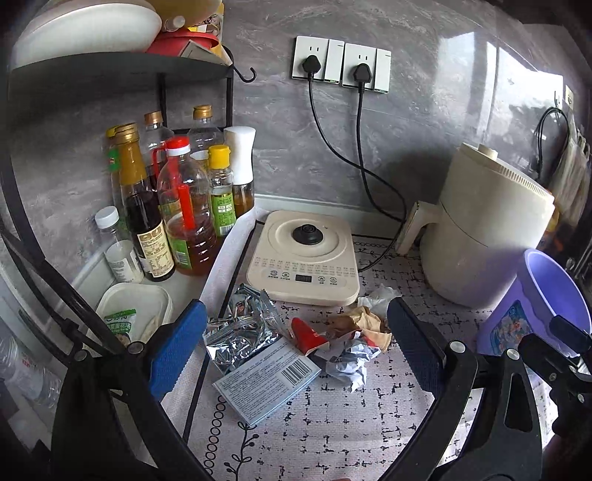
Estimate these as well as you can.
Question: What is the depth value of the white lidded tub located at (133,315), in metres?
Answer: Looks like 0.238 m.

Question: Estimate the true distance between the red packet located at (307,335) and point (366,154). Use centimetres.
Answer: They're about 35.0 cm apart.

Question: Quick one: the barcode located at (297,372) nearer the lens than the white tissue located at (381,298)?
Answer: Yes.

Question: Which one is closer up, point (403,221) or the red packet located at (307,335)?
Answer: The nearer one is the red packet located at (307,335).

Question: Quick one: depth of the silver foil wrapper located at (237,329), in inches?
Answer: The camera is 8.9 in from the silver foil wrapper located at (237,329).

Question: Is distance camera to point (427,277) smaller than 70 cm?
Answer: Yes.

